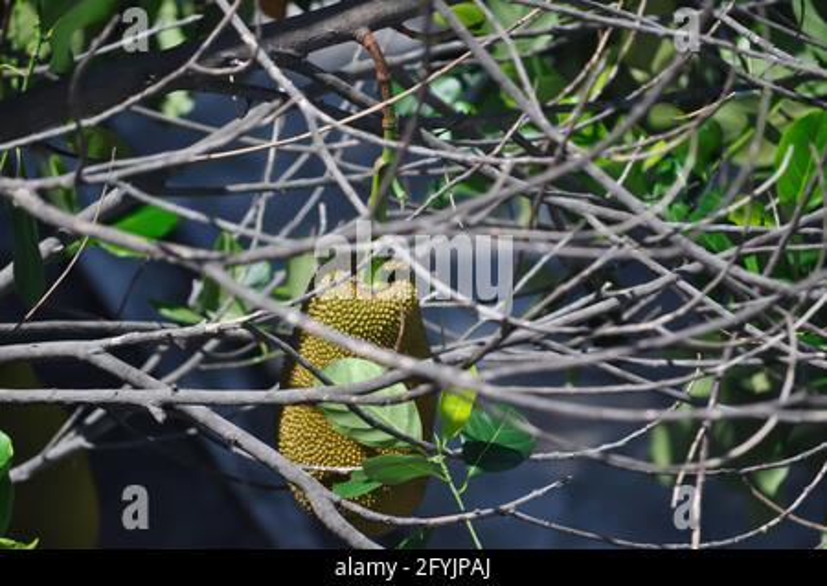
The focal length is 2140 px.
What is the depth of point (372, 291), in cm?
286.7
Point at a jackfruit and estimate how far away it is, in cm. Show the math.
Pixel: (313, 427)
Endpoints: (348, 518), (361, 281)
Span in the image = √((361 − 348)² + (518 − 281)²) = 237 px
True span ≈ 32.6 cm
Depth = focal length × true span / span in the image = 2140 × 32.6 / 237 = 294.4 cm
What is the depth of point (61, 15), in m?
2.783
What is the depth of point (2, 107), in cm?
277.3
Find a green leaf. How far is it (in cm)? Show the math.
Pixel: (381, 414)
Endpoints: (326, 368), (408, 445)
Span in the image = √((408 − 326)² + (445 − 368)²) = 112 px
True span ≈ 14.7 cm
Depth = focal length × true span / span in the image = 2140 × 14.7 / 112 = 280.9 cm
